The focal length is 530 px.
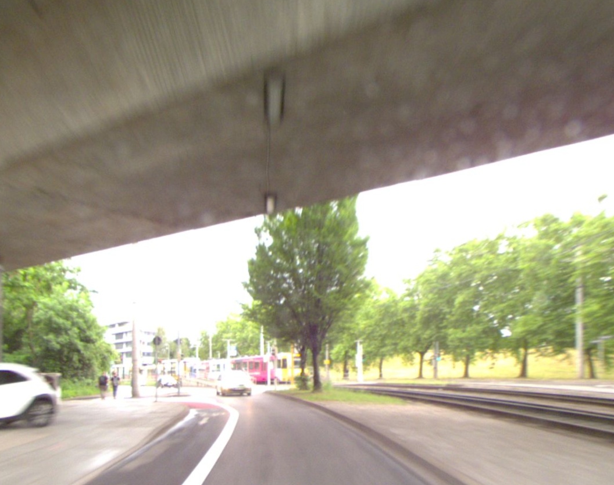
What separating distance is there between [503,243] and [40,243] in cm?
4586

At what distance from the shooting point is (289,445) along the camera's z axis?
1008 cm

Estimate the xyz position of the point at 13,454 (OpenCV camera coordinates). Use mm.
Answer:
(-5280, 3733, 8731)

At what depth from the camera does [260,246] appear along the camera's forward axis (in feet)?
82.1

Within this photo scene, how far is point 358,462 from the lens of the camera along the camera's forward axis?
8.15 m

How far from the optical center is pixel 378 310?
7157 cm

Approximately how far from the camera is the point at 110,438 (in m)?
10.8

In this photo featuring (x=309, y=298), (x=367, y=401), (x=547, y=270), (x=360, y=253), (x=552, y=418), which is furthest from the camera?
(x=547, y=270)

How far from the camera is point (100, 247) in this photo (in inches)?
837

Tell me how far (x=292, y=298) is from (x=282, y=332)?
4.35 meters

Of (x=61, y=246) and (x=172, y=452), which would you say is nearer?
(x=172, y=452)

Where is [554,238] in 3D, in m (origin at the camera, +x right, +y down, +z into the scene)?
(21.16, -0.03, 47.48)

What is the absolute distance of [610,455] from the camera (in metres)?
8.47

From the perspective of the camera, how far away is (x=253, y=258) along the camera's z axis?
84.0ft

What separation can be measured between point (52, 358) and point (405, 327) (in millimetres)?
43761

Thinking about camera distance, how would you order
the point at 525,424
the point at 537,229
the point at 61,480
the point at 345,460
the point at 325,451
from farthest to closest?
the point at 537,229 > the point at 525,424 > the point at 325,451 > the point at 345,460 > the point at 61,480

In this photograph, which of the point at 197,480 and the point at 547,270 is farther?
the point at 547,270

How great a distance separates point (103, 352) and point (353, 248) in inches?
1153

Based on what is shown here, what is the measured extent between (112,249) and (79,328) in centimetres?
2413

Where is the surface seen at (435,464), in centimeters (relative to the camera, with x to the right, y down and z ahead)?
(190, 324, 737)

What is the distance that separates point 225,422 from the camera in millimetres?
14502

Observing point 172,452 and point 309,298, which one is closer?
point 172,452

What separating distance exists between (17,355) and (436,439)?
136ft
